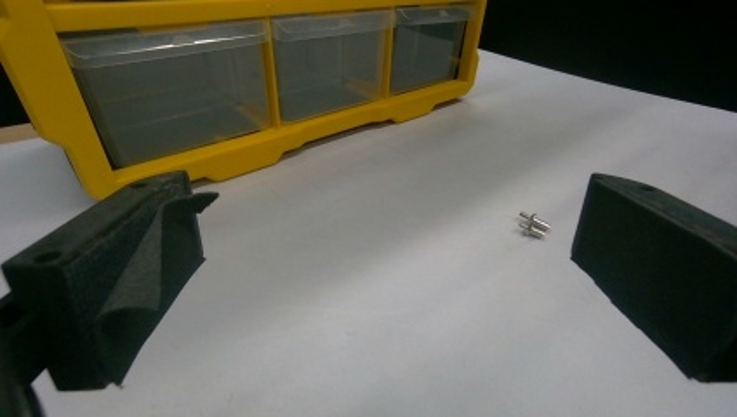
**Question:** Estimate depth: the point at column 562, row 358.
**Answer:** 17.6 centimetres

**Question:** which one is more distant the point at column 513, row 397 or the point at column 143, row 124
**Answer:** The point at column 143, row 124

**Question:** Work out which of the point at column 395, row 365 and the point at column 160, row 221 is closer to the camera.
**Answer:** The point at column 160, row 221

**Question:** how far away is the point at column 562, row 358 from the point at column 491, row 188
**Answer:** 15.0 centimetres

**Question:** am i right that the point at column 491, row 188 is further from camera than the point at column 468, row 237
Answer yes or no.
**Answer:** Yes

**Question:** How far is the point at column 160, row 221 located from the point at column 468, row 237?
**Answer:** 20.5 centimetres

